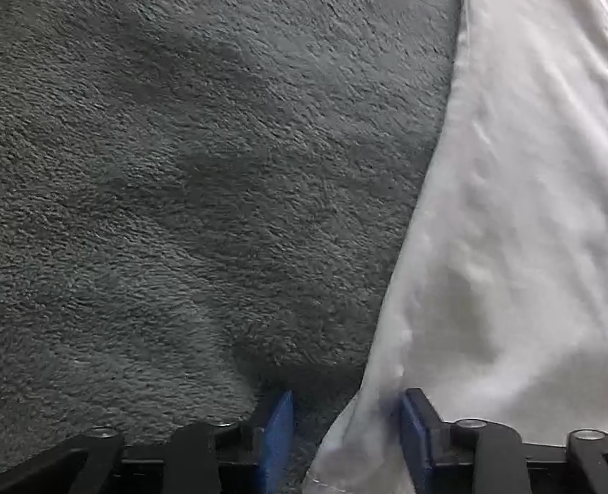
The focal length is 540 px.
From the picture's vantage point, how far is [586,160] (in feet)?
0.772

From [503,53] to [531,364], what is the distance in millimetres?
144

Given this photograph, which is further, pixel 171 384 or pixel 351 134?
pixel 351 134

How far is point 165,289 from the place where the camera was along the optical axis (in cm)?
14.8

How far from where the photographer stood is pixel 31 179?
0.137 meters

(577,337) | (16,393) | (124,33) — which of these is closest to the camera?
(16,393)

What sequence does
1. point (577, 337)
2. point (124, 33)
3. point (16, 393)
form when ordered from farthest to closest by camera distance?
1. point (577, 337)
2. point (124, 33)
3. point (16, 393)

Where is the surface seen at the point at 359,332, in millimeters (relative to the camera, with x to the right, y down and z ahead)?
(18, 27, 172)

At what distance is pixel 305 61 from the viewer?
7.23 inches

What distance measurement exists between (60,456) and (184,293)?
0.228ft

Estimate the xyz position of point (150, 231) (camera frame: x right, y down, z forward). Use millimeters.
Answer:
(-44, -5, 151)

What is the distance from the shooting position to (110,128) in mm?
150

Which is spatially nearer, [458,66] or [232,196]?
[232,196]

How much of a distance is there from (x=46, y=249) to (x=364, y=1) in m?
0.154

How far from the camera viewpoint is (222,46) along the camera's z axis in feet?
0.562

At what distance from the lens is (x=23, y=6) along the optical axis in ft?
0.473

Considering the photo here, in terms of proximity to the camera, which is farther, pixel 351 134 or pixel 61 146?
pixel 351 134

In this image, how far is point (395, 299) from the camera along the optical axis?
17.6cm

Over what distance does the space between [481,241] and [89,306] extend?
141 millimetres

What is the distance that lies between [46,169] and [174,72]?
0.051 m

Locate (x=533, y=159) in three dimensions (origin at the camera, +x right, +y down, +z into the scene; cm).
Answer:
(10.1, -4.0, 22.2)

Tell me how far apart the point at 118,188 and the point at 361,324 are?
8.7 centimetres

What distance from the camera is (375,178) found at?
184 mm
